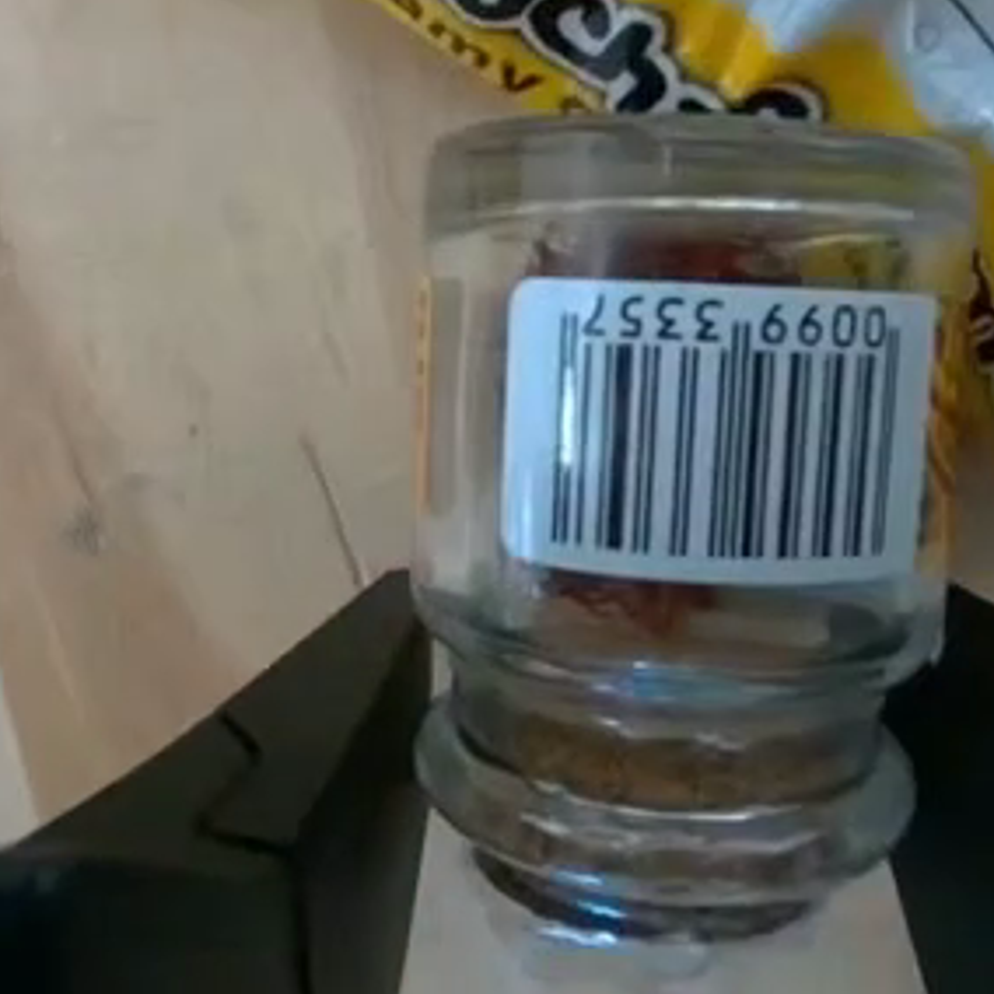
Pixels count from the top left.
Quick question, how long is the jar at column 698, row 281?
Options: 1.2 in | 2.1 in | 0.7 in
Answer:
2.1 in
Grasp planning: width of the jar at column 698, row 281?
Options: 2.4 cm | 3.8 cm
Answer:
3.8 cm
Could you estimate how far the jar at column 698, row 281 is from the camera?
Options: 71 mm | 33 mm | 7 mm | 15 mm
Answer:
71 mm
